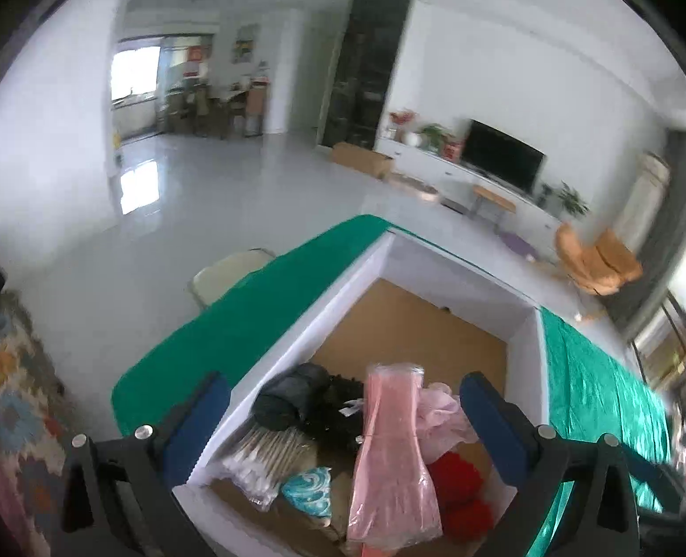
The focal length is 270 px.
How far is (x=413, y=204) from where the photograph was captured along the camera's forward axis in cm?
229.3

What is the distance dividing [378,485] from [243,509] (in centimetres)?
13.2

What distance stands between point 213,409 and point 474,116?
304.6cm

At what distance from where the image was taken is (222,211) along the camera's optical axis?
1.650 m

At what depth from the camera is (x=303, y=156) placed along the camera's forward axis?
2.845 meters

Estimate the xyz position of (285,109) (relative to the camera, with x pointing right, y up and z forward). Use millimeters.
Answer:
(-828, 2497, 3373)

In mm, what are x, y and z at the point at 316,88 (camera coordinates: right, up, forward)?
(-390, 2880, 3365)

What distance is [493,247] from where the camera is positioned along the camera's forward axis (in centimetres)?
200.1

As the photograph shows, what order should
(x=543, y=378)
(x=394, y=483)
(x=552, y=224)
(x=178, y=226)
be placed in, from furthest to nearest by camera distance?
(x=552, y=224), (x=178, y=226), (x=543, y=378), (x=394, y=483)

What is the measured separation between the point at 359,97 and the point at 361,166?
0.916m

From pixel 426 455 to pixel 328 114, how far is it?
3456 mm

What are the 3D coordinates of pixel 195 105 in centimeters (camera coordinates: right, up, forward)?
(-220.2, 265.5, 303.7)

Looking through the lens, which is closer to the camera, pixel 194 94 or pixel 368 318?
pixel 368 318

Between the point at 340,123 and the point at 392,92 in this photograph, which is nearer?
the point at 392,92

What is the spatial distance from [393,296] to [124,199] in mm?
2227

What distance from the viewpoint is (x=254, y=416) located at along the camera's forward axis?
0.210 meters

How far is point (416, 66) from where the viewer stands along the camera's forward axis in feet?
7.143

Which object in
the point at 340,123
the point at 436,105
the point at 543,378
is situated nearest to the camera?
the point at 543,378

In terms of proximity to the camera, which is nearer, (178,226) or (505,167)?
(178,226)

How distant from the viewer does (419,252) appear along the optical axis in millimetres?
434

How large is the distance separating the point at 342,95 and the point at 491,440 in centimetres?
344.1

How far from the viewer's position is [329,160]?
9.394 ft

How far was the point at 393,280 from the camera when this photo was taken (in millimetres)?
480
